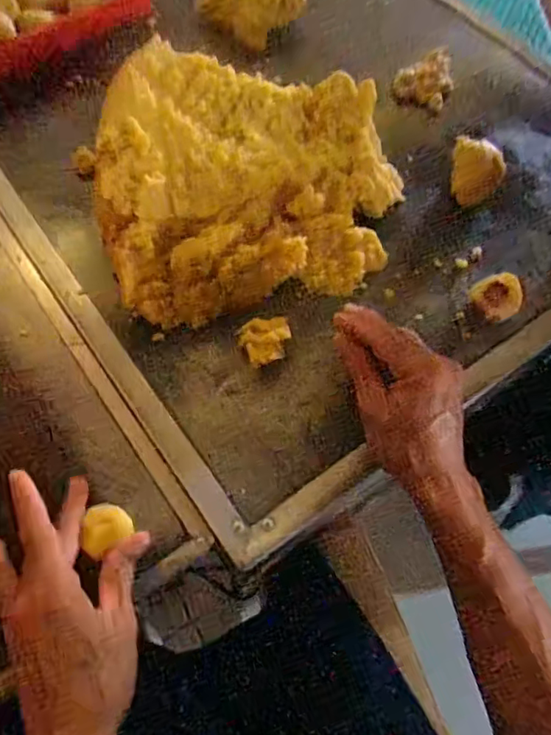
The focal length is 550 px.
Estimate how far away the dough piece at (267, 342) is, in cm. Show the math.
Opposite edges: (236, 337), (291, 337)
Physical size ~ 4.6 cm
Apparent size = 291 - 236 = 55 px
Distance = focal length * physical size / apparent size = 550 * 4.6 / 55 = 46.0 cm
